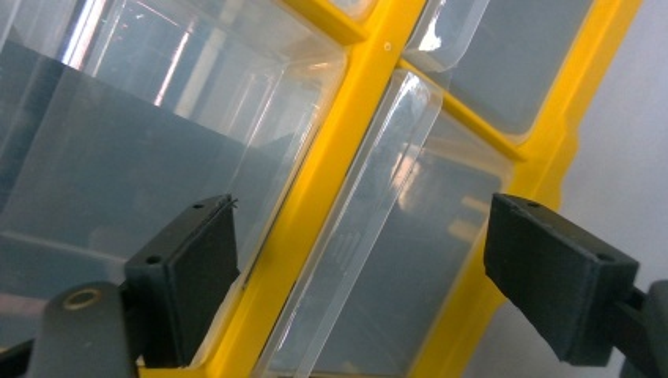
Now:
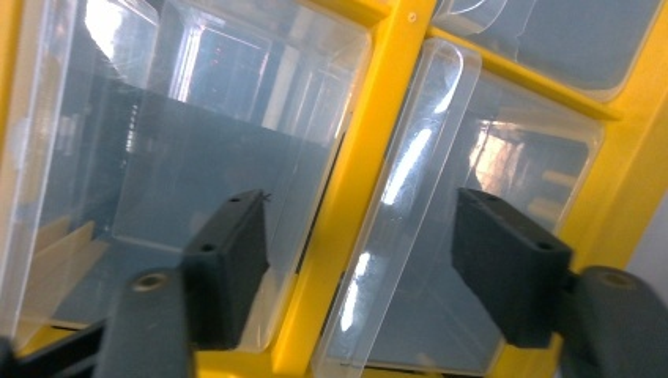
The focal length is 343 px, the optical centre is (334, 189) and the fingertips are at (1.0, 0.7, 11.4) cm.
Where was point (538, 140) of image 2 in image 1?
[458, 170]
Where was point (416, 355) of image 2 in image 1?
[342, 363]
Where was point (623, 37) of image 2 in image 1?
[532, 94]
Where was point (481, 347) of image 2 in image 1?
[401, 353]
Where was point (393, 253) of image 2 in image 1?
[348, 266]
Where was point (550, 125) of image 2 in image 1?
[471, 158]
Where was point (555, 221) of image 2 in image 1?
[472, 242]
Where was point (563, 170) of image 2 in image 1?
[480, 198]
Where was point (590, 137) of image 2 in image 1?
[503, 173]
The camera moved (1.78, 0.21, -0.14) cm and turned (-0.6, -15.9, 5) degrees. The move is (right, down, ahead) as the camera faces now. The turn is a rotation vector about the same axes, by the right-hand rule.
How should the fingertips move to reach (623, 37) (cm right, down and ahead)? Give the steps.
Same point in image 1: (532, 94)
Lens distortion: small
Without the rotation = (532, 94) rotated by (0.6, 15.9, -5) degrees = (676, 41)
Parallax in x = 676 - 623 = 53 px
Pixels from centre = 676 - 334 = 342 px
Depth = (focal length · move right - pixels from centre · move ahead) / parallax = (343 · 1.78 - 342 · (-0.14)) / 53 = (610.54 - (-47.88)) / 53 = 658.42 / 53 = 12.4 cm
Right of the camera = (x - centre x) · depth / focal length = (623 - 334) · 12.4 / 343 = 10.4 cm
Down from the camera = (y - centre y) · depth / focal length = (37 - 189) · 12.4 / 343 = -5.5 cm
Offset = (right, down, depth) - fingertips = (10.4, -5.5, 12.4) - (1.0, 0.7, 11.4) = (9.4, -6.2, 1.0) cm
Between the fingers? no
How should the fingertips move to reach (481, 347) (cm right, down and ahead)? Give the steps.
Same point in image 1: (401, 353)
Lens distortion: small
Without the rotation = (401, 353) rotated by (0.6, 15.9, -5) degrees = (524, 354)
Parallax in x = 524 - 481 = 43 px
Pixels from centre = 524 - 334 = 190 px
Depth = (focal length · move right - pixels from centre · move ahead) / parallax = (343 · 1.78 - 190 · (-0.14)) / 43 = (610.54 - (-26.6)) / 43 = 637.14 / 43 = 14.8 cm
Right of the camera = (x - centre x) · depth / focal length = (481 - 334) · 14.8 / 343 = 6.3 cm
Down from the camera = (y - centre y) · depth / focal length = (347 - 189) · 14.8 / 343 = 6.8 cm
Offset = (right, down, depth) - fingertips = (6.3, 6.8, 14.8) - (1.0, 0.7, 11.4) = (5.3, 6.1, 3.4) cm
Between the fingers? no
